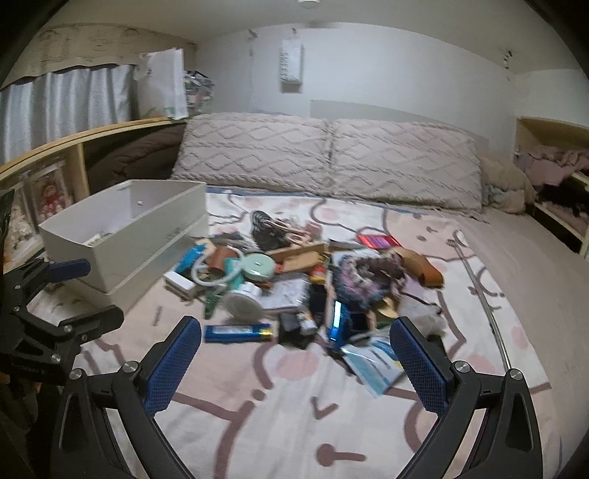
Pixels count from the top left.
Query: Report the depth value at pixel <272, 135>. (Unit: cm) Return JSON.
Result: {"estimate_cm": 80.4}
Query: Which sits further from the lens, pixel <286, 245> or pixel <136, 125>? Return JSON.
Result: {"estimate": "pixel <136, 125>"}
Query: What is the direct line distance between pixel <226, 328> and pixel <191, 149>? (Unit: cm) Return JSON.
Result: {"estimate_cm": 84.6}
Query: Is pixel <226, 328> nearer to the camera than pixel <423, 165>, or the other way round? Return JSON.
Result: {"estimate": "pixel <226, 328>"}
